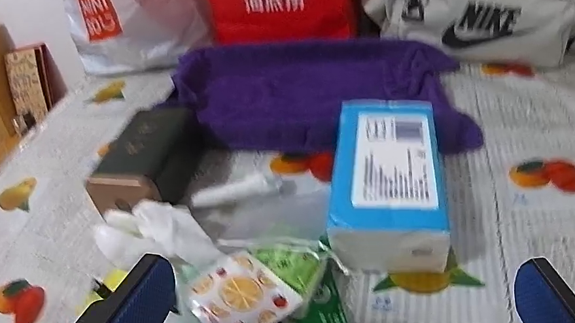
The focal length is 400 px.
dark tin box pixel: (148, 156)
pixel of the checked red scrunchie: Can't see any checked red scrunchie
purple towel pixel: (297, 88)
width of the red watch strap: Not visible
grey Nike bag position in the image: (480, 6)
